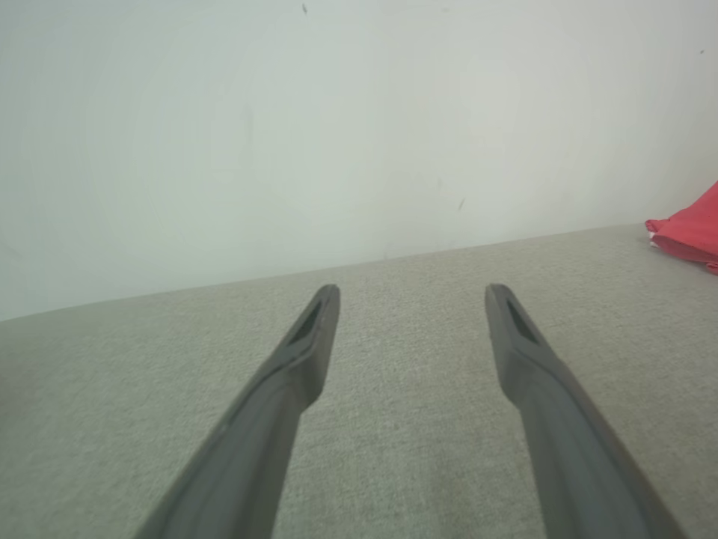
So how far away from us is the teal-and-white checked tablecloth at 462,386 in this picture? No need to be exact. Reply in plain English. I don't see a teal-and-white checked tablecloth.
Is a pale wall in the frame? Yes
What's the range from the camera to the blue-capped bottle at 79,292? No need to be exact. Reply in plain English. The camera can't see the blue-capped bottle from here.
